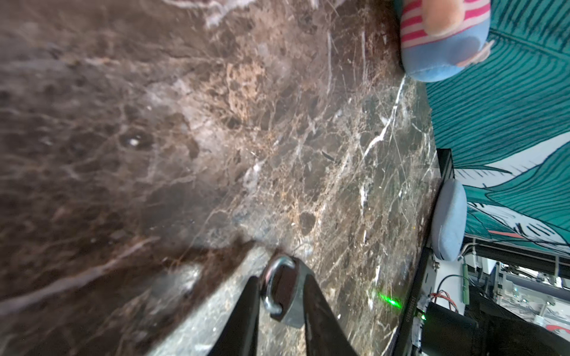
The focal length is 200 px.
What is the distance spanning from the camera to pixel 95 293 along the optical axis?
70 millimetres

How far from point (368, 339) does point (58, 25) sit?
0.304 meters

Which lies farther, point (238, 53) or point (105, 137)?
point (238, 53)

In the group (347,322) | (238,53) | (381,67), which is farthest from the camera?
(381,67)

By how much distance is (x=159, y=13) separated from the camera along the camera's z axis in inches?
3.10

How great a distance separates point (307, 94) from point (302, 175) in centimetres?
5.1

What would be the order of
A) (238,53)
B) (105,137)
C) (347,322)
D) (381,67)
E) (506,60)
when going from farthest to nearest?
(506,60) > (381,67) > (347,322) > (238,53) > (105,137)

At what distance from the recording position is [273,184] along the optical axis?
119 mm

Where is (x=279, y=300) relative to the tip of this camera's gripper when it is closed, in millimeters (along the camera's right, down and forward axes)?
(1, 16, 17)

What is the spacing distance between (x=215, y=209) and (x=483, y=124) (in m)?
0.473

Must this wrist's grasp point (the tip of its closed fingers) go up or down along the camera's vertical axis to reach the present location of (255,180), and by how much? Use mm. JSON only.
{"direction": "up", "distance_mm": 46}

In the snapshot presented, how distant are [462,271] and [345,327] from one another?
1.994 feet

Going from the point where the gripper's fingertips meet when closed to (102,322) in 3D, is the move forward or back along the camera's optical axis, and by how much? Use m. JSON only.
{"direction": "back", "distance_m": 0.022}

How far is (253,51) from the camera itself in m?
0.106

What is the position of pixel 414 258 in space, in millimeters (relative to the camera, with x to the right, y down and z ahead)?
(202, 122, 298)

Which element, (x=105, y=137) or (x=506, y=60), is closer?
(x=105, y=137)

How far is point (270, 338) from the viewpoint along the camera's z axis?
4.85 inches

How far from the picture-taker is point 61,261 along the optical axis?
64mm

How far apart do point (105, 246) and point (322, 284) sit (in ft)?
0.453

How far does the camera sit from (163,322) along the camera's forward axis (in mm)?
84

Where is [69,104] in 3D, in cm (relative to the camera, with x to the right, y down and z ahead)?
(-6.7, -2.0, 6.4)

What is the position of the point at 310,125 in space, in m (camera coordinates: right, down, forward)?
(0.022, -0.030, 0.138)

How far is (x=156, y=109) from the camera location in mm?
79

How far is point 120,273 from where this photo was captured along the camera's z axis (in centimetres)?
7.4

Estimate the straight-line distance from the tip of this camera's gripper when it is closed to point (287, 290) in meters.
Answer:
0.021

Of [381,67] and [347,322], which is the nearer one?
[347,322]
